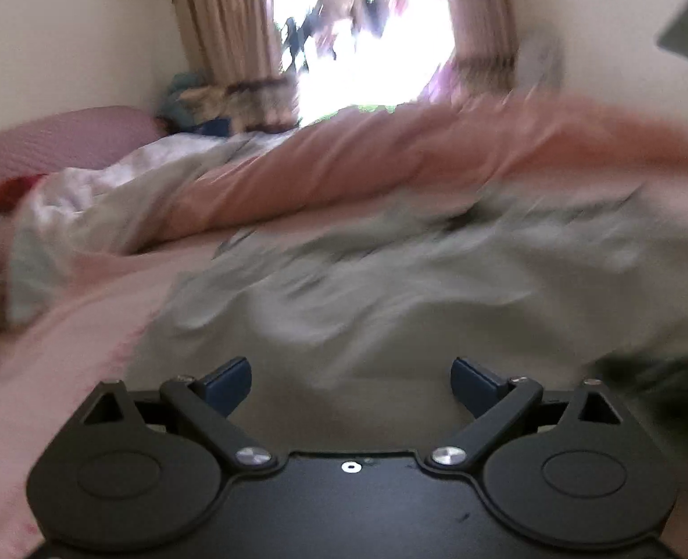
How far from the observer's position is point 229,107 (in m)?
1.932

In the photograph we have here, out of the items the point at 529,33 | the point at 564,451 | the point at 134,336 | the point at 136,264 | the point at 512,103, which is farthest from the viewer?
the point at 529,33

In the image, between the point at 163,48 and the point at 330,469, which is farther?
the point at 163,48

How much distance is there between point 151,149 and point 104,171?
0.451 metres

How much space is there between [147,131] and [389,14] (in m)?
2.164

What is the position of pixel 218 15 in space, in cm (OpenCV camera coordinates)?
(-88.7, -182.6, 164.6)

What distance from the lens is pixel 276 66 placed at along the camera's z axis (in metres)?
1.855

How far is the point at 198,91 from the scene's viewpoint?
1.869 metres

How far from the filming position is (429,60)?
2296mm

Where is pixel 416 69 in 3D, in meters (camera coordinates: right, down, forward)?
(0.598, -1.788, 2.371)

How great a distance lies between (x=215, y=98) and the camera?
1897 mm

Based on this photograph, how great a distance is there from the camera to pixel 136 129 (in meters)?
1.378

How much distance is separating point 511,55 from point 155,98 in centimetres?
259.1

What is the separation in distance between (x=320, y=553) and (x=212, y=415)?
4.8 cm

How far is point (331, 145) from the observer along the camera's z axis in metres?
0.543

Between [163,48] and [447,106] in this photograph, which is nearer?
[447,106]

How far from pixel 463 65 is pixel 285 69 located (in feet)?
4.146

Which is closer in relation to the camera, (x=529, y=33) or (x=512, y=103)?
(x=512, y=103)

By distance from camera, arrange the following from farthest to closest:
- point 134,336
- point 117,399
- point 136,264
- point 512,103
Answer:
point 512,103, point 136,264, point 134,336, point 117,399

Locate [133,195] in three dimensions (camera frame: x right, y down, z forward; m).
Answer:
(-0.412, -0.164, 0.542)

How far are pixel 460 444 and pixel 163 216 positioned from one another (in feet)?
2.089

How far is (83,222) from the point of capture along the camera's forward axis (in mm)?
498

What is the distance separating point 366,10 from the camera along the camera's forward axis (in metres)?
2.143
